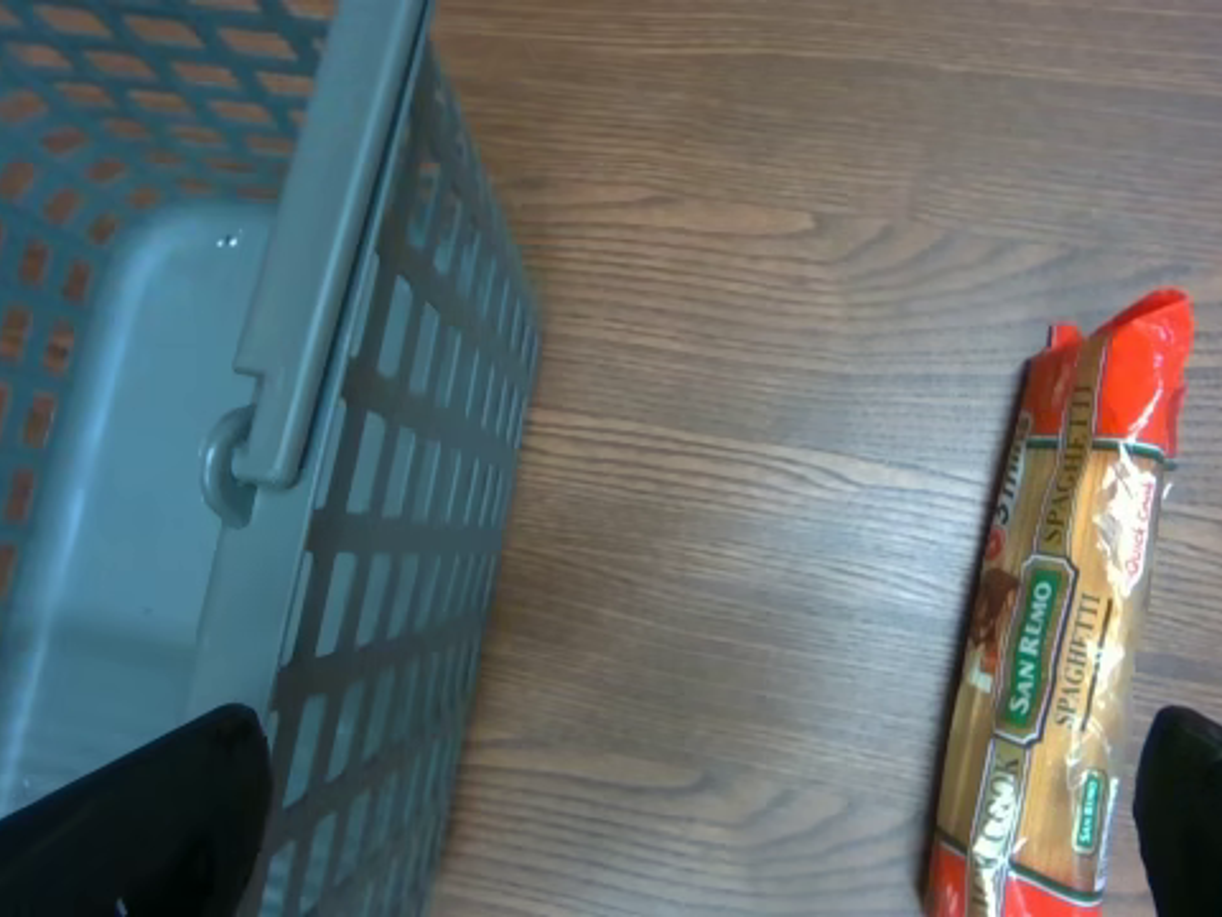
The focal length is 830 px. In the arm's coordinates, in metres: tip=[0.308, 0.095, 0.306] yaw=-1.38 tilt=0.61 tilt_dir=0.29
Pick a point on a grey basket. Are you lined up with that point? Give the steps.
Grey basket: pixel (207, 327)
Where the gripper would land, going straight down: (733, 627)
Offset right in the picture ≈ -0.282 m
Offset up in the picture ≈ 0.155 m
Picture right, in the arm's axes = (cos(yaw), sin(yaw)) = (cos(-1.38), sin(-1.38)) = (0.190, -0.982)
Picture up, in the arm's axes = (-sin(yaw), cos(yaw)) = (0.982, 0.190)
Move = offset right × picture right + offset up × picture up = -0.282 × (0.190, -0.982) + 0.155 × (0.982, 0.190) = (0.099, 0.306) m
New position = tip + move = (0.308, 0.095) + (0.099, 0.306) = (0.407, 0.401) m
Distance to move = √(0.099² + 0.306²) = 0.322 m
Lined up (within 0.02 m)? 0.322 ≥ 0.02, so no
